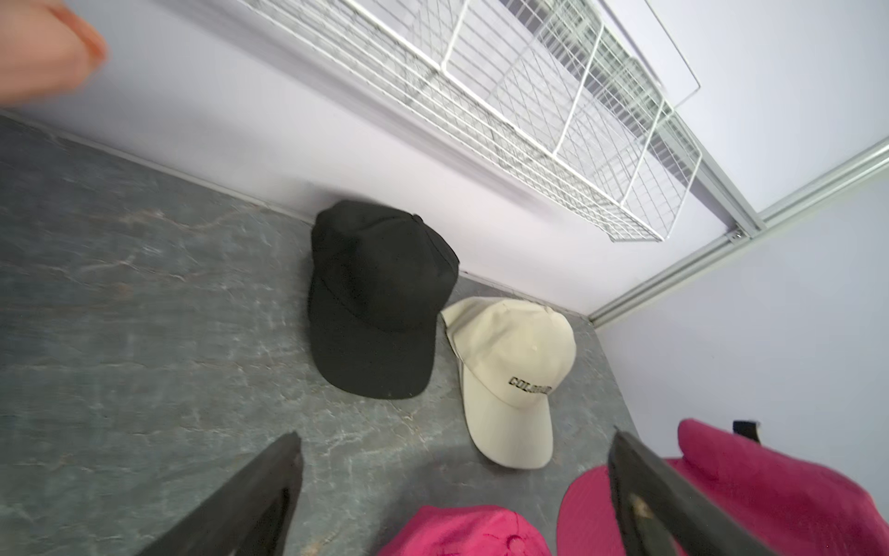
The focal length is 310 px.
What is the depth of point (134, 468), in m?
0.241
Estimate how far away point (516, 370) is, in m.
0.449
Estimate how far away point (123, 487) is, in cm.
23.3
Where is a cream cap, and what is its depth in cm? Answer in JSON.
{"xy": [509, 366], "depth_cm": 44.7}
